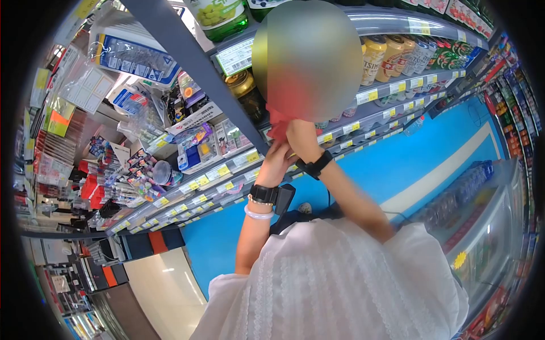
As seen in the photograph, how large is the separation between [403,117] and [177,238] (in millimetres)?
2275

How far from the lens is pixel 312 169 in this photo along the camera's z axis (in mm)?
364

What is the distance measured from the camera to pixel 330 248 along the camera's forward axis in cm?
25.3

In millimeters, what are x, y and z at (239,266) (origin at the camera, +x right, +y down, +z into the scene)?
(-101, 219, 374)

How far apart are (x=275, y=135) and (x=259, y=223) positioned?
0.21 meters

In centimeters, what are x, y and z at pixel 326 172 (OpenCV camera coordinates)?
(9.5, -0.6, 35.6)

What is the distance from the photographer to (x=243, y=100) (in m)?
0.33

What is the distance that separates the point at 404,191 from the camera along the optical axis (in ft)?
6.59

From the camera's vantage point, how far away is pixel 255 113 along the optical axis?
405 mm

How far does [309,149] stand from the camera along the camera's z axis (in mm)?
347

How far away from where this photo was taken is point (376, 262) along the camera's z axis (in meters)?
0.20

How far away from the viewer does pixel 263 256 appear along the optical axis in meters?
0.30

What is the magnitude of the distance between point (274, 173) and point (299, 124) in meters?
0.12

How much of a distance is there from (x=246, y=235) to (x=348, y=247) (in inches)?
9.32

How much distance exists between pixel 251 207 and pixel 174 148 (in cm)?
40.9

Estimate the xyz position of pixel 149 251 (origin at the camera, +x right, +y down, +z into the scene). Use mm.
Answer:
(-1081, 624, 1032)

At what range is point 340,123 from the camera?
66.9cm
